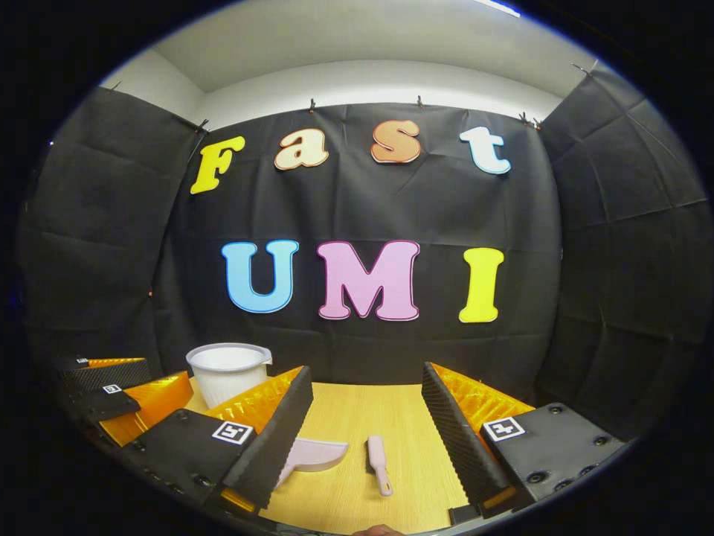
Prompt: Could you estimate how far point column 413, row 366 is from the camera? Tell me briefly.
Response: Maybe 75.8 centimeters.

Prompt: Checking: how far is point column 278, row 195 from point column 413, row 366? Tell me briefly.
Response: Roughly 85.4 centimeters in a straight line.

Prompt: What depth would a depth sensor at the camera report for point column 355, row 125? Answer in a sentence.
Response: Point column 355, row 125 sits about 80.1 centimeters away.

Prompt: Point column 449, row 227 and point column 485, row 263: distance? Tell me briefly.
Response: roughly 19.0 centimeters

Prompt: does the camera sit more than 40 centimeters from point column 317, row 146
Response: Yes.

